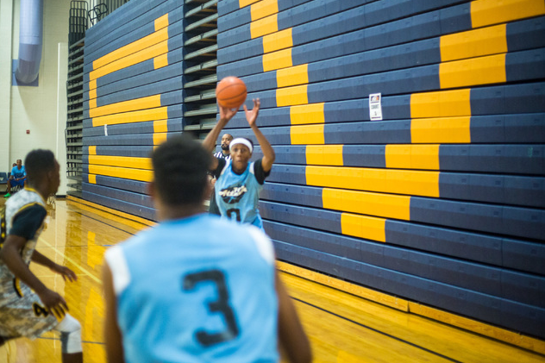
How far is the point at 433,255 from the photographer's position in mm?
4671

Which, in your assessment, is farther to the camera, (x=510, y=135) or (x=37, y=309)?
(x=510, y=135)

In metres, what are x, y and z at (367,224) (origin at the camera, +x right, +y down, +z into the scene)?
(0.96, 0.43, 5.30)

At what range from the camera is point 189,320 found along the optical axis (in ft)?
3.70

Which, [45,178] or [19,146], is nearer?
[45,178]

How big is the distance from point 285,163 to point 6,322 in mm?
4198

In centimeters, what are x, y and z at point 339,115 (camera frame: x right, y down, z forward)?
(71, -71, 563)

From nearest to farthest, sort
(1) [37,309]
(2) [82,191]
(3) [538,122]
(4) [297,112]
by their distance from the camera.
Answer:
(1) [37,309] < (3) [538,122] < (4) [297,112] < (2) [82,191]

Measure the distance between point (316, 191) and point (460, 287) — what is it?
203 centimetres

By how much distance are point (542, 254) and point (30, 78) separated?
17.9 meters

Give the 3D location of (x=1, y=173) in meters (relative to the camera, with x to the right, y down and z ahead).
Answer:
(-9.21, -0.26, 17.92)

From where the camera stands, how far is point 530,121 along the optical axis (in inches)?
156

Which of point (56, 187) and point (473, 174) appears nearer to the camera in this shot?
point (56, 187)

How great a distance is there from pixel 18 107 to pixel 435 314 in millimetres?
17452

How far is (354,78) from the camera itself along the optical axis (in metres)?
5.42

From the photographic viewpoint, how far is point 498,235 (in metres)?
4.22

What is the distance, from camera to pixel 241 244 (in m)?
1.23

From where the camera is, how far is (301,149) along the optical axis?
20.3 ft

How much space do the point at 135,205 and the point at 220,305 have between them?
10.2 m

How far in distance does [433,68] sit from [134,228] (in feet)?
22.8

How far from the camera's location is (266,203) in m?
6.81

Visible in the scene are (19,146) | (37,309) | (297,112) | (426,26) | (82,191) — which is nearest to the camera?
(37,309)

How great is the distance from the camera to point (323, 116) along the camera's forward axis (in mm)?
5849
